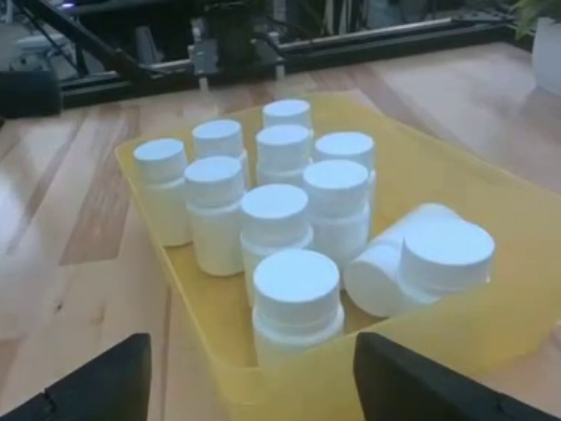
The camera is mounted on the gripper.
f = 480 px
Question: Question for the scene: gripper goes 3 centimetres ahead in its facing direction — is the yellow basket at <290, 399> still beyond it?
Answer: Yes.

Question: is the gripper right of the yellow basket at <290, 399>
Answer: No.

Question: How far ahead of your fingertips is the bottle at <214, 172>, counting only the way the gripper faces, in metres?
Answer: 0.196 metres forward.

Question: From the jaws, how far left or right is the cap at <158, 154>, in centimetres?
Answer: For the cap at <158, 154>: 4.6 centimetres left.

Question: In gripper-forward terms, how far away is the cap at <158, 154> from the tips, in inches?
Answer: 9.3 inches ahead.

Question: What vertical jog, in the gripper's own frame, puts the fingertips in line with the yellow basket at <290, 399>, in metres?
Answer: The gripper should go 0.060 metres down.

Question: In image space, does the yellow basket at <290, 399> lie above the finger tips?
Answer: No.

